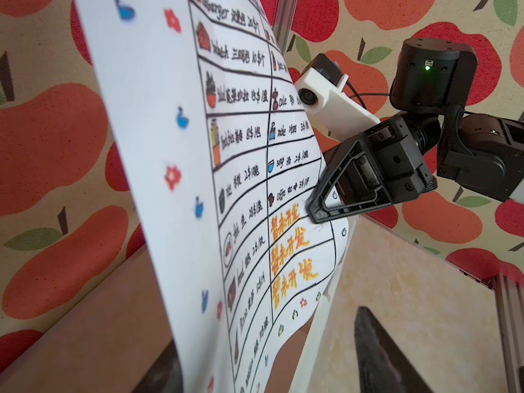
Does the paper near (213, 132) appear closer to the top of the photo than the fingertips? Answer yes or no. yes
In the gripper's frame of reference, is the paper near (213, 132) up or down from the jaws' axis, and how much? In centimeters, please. up by 5.6cm
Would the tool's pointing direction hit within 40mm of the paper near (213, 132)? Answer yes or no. no
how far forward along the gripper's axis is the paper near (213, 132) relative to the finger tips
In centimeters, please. roughly 1.9cm
